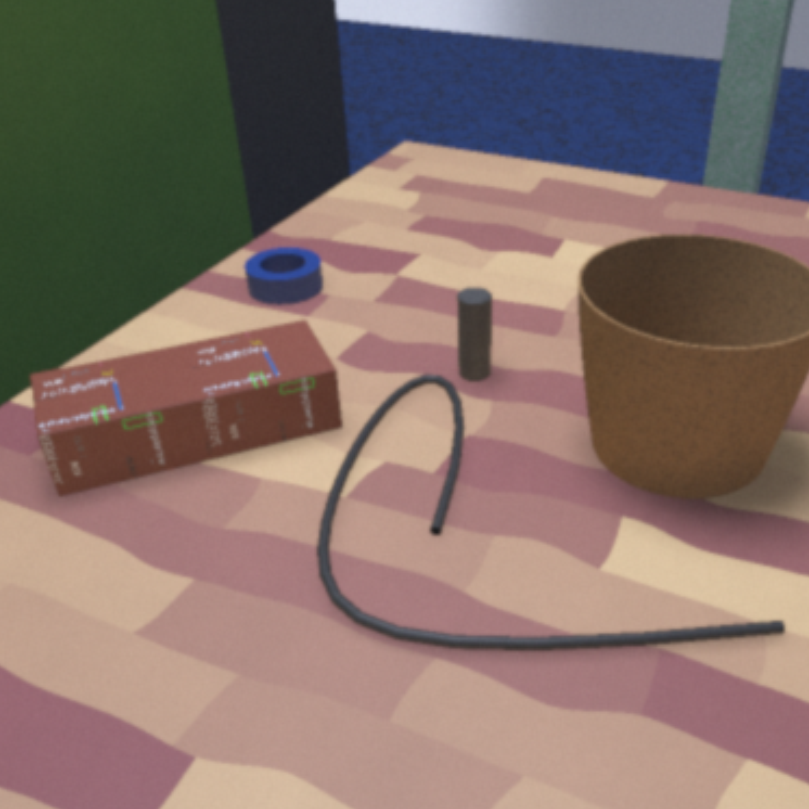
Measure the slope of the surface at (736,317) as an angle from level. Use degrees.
82 deg.
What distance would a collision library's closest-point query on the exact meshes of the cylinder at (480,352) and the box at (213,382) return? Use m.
0.081 meters.
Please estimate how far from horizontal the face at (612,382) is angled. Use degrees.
82 deg.
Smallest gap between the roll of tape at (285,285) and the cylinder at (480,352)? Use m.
0.140 meters.
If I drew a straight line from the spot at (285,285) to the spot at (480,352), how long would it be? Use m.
0.165 meters.
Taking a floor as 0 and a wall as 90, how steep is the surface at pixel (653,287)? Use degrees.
83 deg.
